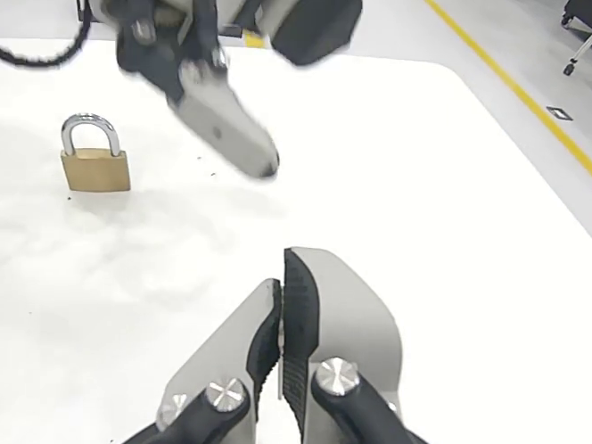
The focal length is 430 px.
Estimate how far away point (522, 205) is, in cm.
39.0
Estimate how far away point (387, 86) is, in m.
0.491
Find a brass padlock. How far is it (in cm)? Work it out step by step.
Location: (89, 168)
Opposite edges: (61, 154), (122, 151)
Span in the image = √((122 − 61)² + (154 − 151)²) = 61 px
Actual span ≈ 4.4 cm
Depth = focal length × actual span / span in the image = 430 × 4.4 / 61 = 31.0 cm
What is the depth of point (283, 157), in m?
0.384
